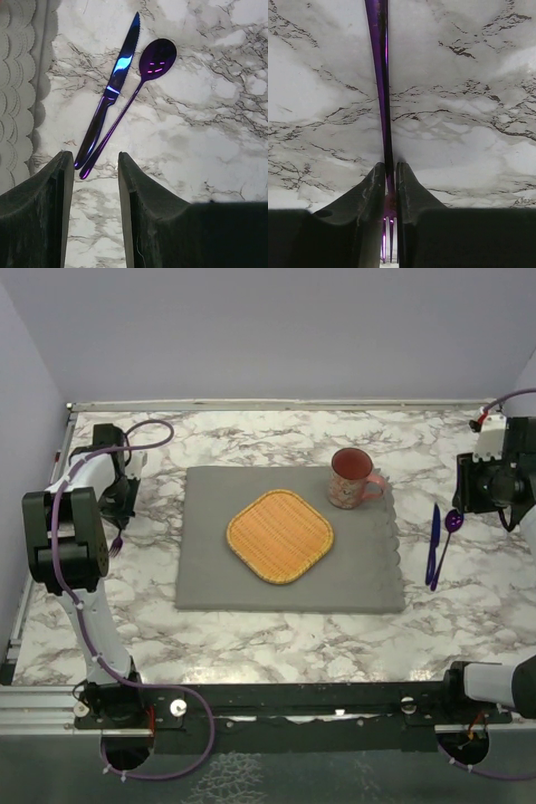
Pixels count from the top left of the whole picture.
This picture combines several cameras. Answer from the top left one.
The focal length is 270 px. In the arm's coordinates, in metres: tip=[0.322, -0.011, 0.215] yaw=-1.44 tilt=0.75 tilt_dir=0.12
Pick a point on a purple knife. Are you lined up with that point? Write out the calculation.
Purple knife: at (112, 91)
Spot straight below the gripper: (98, 119)
Offset right in the picture ≈ 0.019 m
Offset up in the picture ≈ 0.036 m
Picture right, in the arm's axes = (cos(yaw), sin(yaw)) = (cos(-1.44), sin(-1.44)) = (0.130, -0.991)
Picture up, in the arm's axes = (-sin(yaw), cos(yaw)) = (0.991, 0.130)
Move = offset right × picture right + offset up × picture up = 0.019 × (0.130, -0.991) + 0.036 × (0.991, 0.130) = (0.038, -0.014) m
New position = tip + move = (0.322, -0.011) + (0.038, -0.014) = (0.360, -0.025) m
Distance to move = √(0.038² + (-0.014)²) = 0.040 m
Lined up (within 0.02 m)? 0.040 ≥ 0.02, so no
